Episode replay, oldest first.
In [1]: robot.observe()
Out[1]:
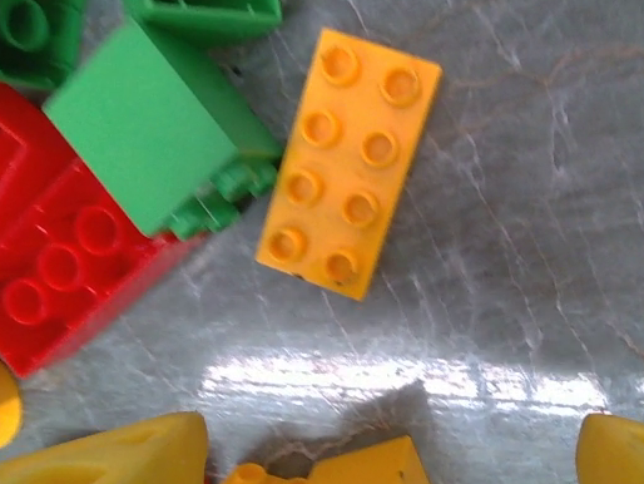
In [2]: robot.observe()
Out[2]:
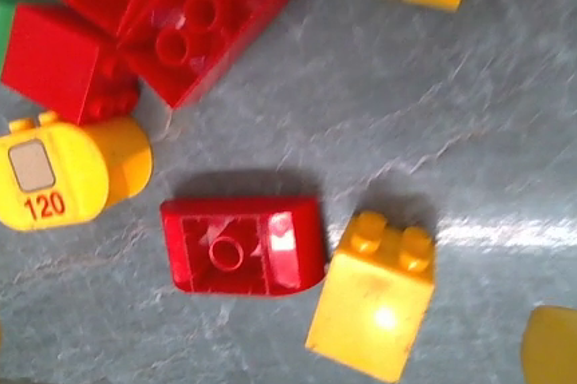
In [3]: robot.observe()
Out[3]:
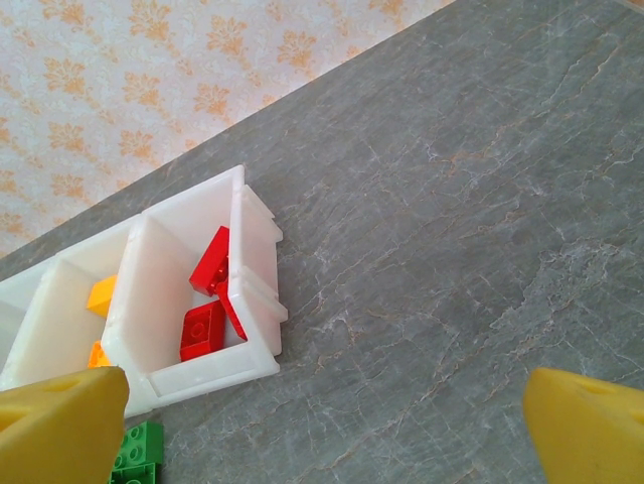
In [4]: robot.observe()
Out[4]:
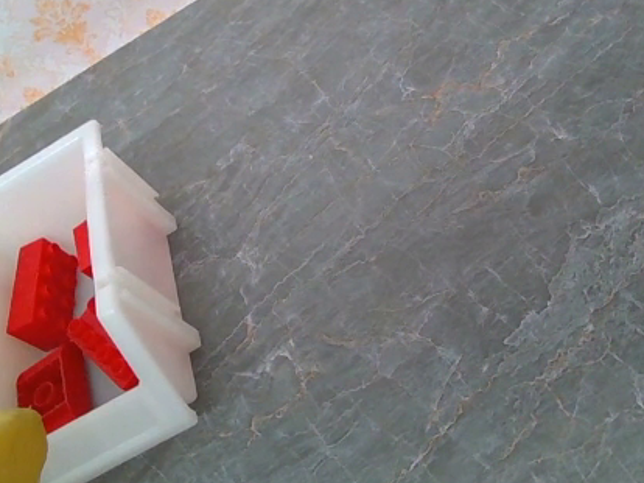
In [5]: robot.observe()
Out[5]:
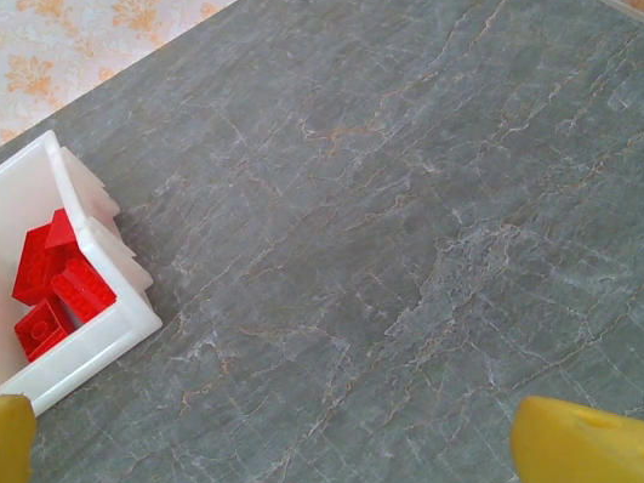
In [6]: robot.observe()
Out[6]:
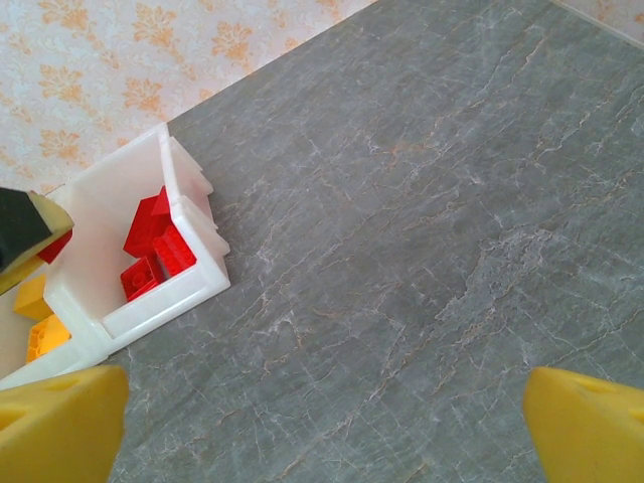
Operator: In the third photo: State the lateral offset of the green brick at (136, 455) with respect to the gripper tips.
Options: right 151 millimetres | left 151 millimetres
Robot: left 151 millimetres
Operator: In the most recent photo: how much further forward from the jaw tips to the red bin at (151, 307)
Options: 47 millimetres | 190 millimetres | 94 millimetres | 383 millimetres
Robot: 190 millimetres
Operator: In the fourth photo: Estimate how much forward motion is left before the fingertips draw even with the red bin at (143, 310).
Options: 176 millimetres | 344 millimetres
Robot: 176 millimetres
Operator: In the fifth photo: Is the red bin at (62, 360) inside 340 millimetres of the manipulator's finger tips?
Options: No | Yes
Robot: Yes
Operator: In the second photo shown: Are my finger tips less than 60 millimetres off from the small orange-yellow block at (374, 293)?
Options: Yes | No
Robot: No
